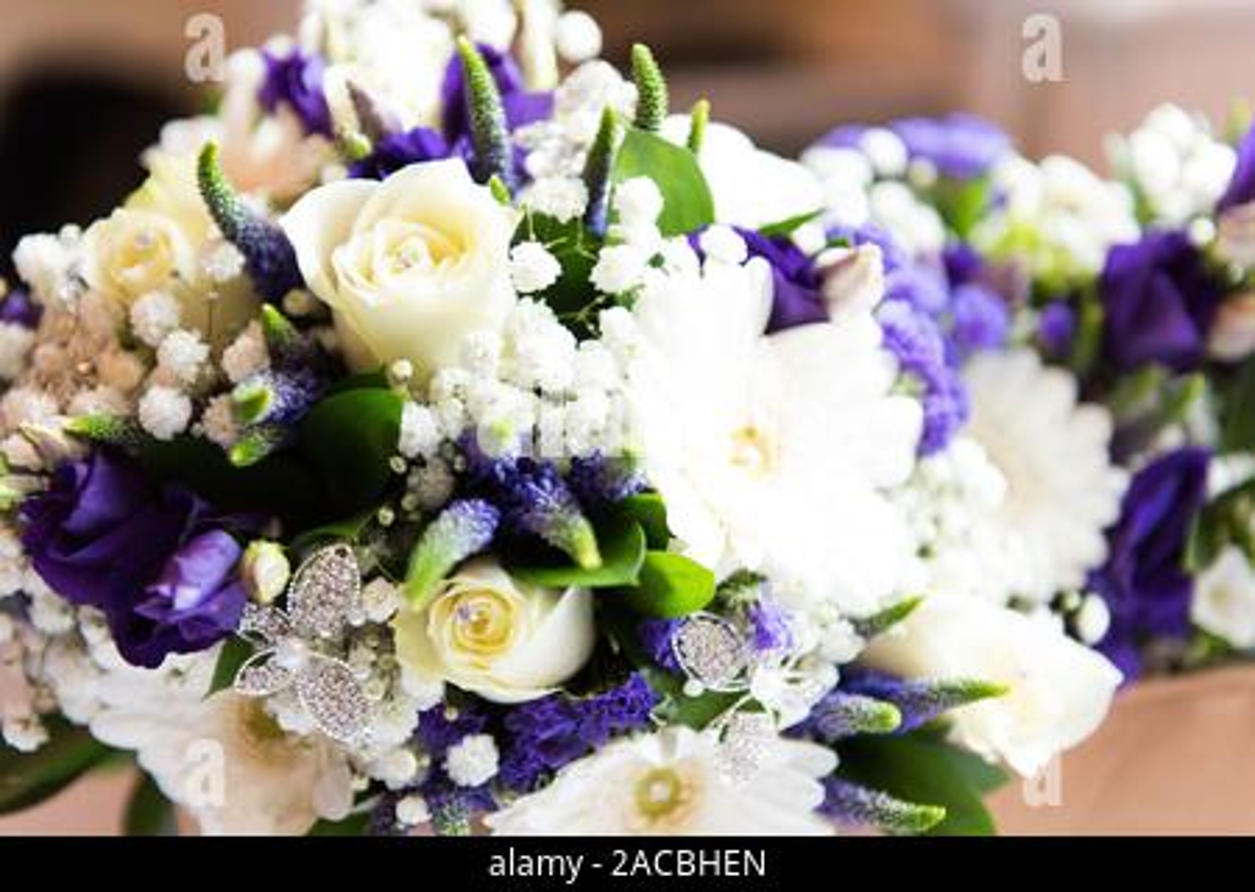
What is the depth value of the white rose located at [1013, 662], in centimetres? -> Around 62.6 cm.
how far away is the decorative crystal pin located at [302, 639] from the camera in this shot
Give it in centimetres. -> Around 56.1 cm.
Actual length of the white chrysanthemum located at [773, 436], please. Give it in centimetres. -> Around 9.0 cm.
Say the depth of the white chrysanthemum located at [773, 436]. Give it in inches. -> Around 23.3 in.
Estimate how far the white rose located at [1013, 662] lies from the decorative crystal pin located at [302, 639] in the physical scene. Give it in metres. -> Around 0.178 m.
